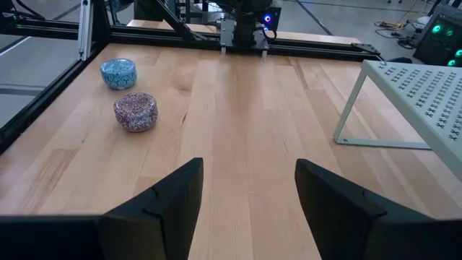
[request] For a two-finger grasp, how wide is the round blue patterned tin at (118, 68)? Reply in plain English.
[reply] The real width of the round blue patterned tin at (118, 68) is roughly 0.059 m.
